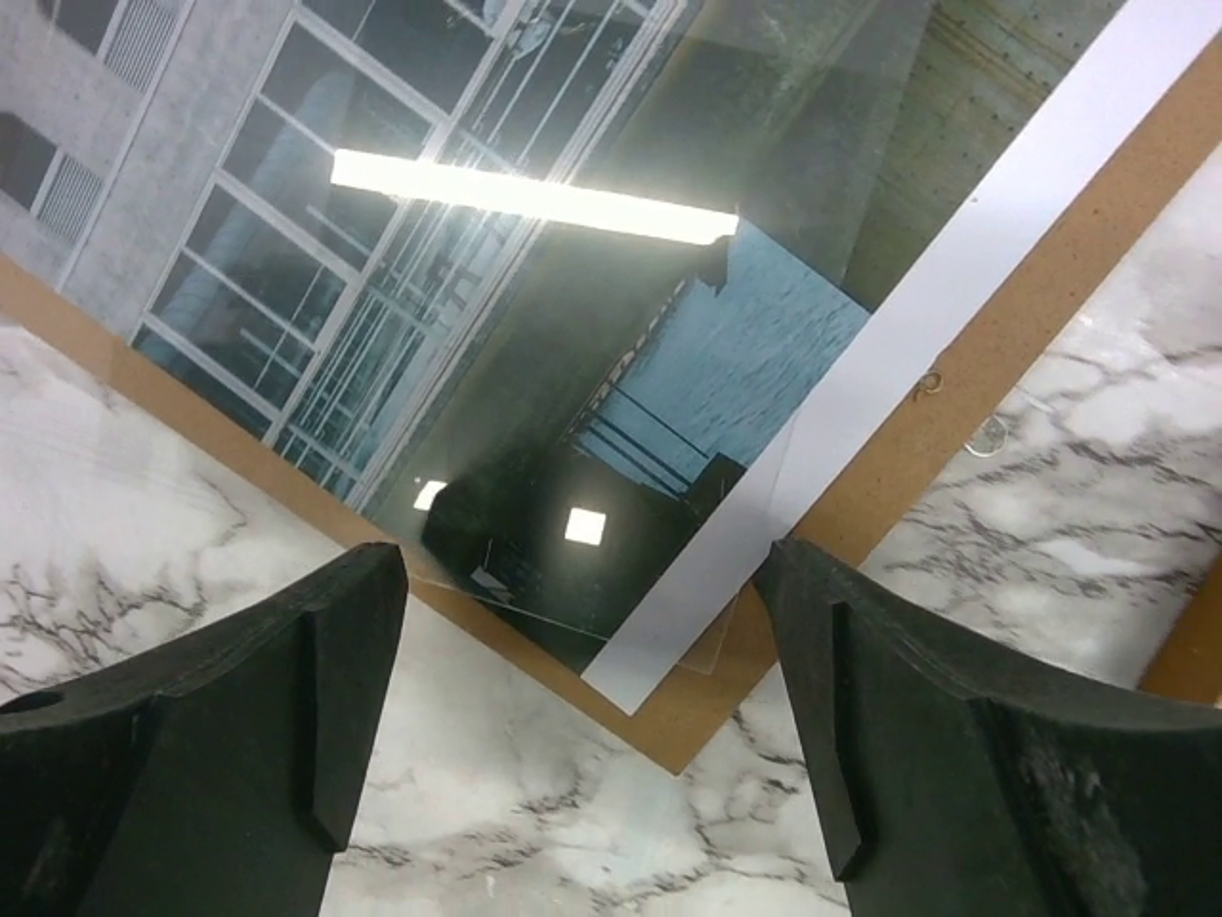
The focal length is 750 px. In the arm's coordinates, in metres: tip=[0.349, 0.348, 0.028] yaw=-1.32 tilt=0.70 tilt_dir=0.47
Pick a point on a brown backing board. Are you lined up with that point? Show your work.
Brown backing board: pixel (936, 411)
Spot straight below the gripper: (596, 545)
Offset right in the picture ≈ 0.066 m
Offset up in the picture ≈ 0.029 m
Picture right, in the arm's axes = (cos(yaw), sin(yaw)) = (cos(-1.32), sin(-1.32)) = (0.248, -0.969)
Picture up, in the arm's axes = (-sin(yaw), cos(yaw)) = (0.969, 0.248)
Move = offset right · picture right + offset up · picture up = 0.066 · (0.248, -0.969) + 0.029 · (0.969, 0.248) = (0.044, -0.057) m
Goal = tip + move = (0.349, 0.348) + (0.044, -0.057) = (0.393, 0.291) m
Distance to move = √(0.044² + (-0.057)²) = 0.072 m
Lined up (within 0.02 m)? 0.072 ≥ 0.02, so no
